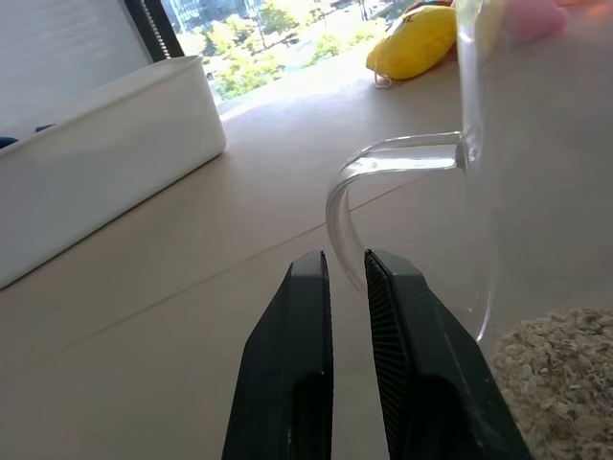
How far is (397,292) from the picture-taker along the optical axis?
7.4cm

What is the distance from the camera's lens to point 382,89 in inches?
16.35

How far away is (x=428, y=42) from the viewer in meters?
0.391

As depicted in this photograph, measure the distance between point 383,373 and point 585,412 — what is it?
0.070 m

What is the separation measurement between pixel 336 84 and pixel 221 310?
369 mm

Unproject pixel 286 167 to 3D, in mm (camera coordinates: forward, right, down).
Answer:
(324, -17, -54)

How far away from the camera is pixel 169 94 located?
12.41 inches

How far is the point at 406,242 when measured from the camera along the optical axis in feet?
0.627

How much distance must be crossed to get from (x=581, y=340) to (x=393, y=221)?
0.358 ft

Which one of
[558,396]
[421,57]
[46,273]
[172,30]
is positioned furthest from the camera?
[172,30]

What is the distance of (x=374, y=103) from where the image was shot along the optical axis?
1.265 feet

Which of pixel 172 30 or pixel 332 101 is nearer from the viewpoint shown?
pixel 332 101

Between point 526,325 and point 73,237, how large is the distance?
0.307 metres

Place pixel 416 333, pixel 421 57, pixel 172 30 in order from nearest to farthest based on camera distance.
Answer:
pixel 416 333, pixel 421 57, pixel 172 30

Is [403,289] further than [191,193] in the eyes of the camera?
No

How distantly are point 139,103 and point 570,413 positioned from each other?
32.5cm

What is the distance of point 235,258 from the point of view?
0.225 m

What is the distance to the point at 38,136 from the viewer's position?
0.261 meters

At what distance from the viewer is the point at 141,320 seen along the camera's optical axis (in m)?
0.201

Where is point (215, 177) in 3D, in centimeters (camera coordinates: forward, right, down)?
(34.8, -8.5, -4.8)

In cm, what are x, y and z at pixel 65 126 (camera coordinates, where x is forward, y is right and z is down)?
(27.0, -17.4, -7.5)

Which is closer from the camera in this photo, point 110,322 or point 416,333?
point 416,333

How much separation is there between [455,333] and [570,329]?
0.280 feet
